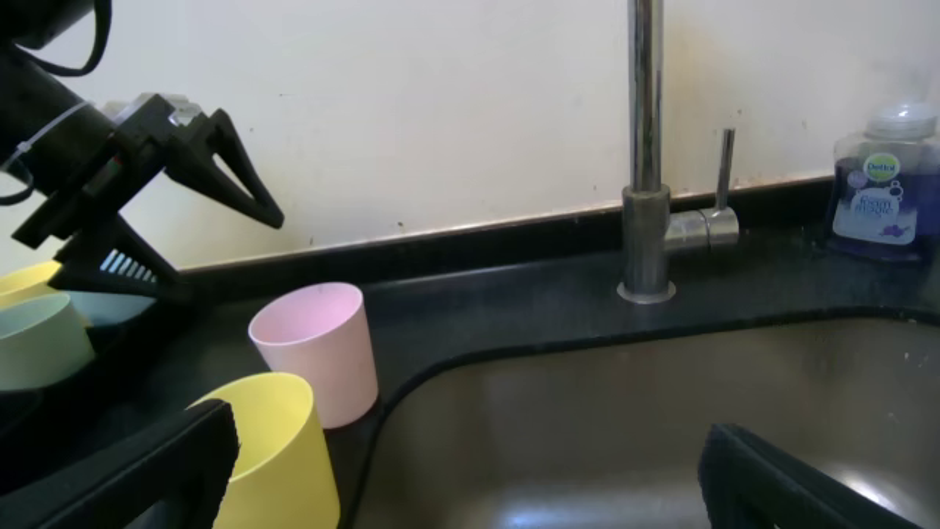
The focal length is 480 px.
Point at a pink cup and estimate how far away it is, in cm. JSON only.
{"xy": [313, 353], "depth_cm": 30.0}
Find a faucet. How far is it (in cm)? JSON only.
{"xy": [644, 162], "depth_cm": 36.9}
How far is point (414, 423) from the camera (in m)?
0.359
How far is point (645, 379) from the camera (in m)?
0.377
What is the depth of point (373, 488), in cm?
30.0
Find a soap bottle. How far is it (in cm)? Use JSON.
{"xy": [886, 185], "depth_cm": 39.8}
